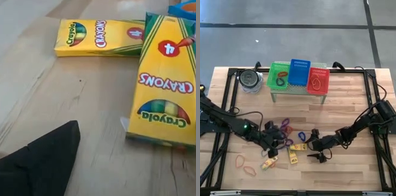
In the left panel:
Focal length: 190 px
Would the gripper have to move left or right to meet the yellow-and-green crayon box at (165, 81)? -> Right.
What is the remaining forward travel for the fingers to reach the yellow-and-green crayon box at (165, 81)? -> 0.6 inches.
